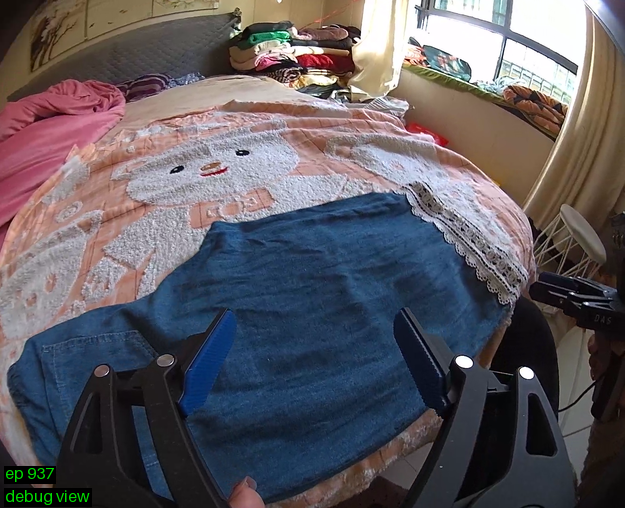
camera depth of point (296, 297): 0.190 m
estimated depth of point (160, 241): 0.227 m
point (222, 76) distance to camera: 1.308 m
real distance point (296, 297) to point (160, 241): 0.164 m
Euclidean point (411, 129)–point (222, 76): 1.404 m
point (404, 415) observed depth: 0.145 m
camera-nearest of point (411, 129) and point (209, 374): point (209, 374)
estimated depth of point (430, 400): 0.065 m
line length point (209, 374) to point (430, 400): 0.081 m
